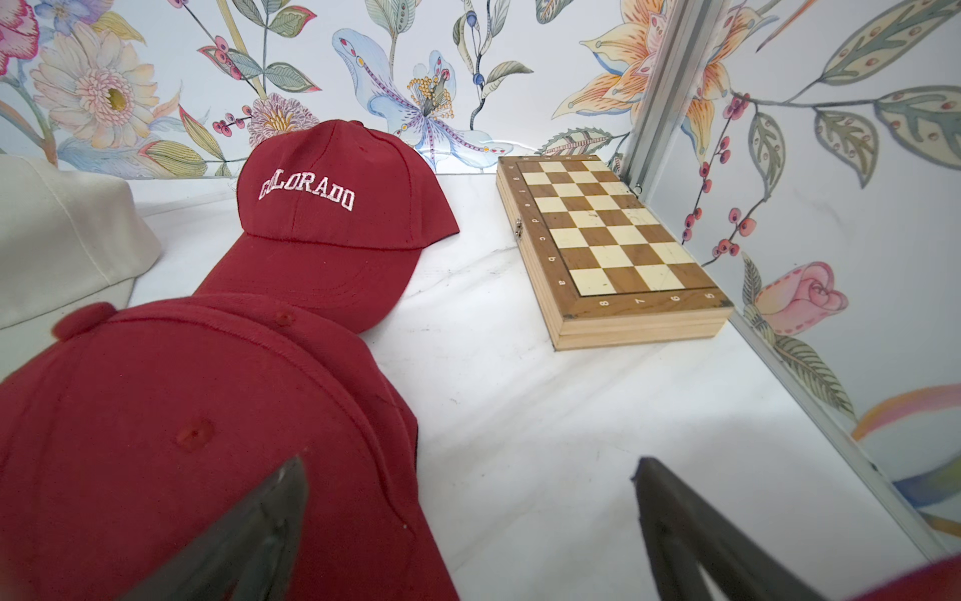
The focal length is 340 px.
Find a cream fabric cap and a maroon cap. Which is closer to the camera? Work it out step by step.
Cream fabric cap: pixel (78, 243), depth ≈ 23.2 cm
Maroon cap: pixel (342, 203), depth ≈ 25.6 cm
Depths: 23.2 < 25.6
Answer: cream fabric cap
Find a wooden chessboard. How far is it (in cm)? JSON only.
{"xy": [622, 289], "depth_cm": 23.6}
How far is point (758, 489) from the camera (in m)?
0.176
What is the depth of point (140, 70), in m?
0.373
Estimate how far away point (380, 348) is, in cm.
23.1
